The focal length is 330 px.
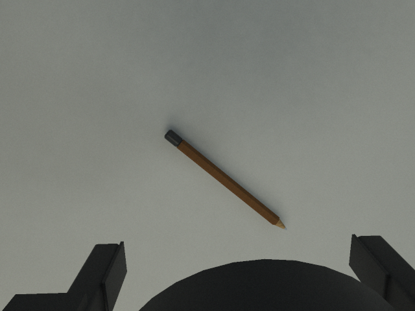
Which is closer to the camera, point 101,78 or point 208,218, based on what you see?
point 101,78

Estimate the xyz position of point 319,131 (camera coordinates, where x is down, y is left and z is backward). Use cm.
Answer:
(-1.6, -7.8, -22.9)

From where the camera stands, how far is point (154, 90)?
21.7 cm

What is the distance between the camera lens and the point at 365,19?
0.695 feet

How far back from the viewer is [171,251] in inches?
9.74

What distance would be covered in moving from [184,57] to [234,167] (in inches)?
3.25

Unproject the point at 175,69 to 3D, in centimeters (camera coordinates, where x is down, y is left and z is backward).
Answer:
(-5.6, 2.1, -21.5)

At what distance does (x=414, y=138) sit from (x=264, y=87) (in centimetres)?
11.4

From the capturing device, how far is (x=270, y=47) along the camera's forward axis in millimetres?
214

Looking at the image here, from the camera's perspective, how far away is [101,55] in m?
0.211

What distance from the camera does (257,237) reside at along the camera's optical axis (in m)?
0.247

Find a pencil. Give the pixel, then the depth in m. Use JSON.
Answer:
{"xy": [223, 178], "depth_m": 0.227}

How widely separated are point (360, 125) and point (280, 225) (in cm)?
9.0

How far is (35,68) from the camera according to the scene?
0.211 meters

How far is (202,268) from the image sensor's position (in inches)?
9.93

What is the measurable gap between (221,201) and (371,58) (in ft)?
0.462

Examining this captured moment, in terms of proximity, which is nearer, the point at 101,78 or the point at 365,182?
the point at 101,78
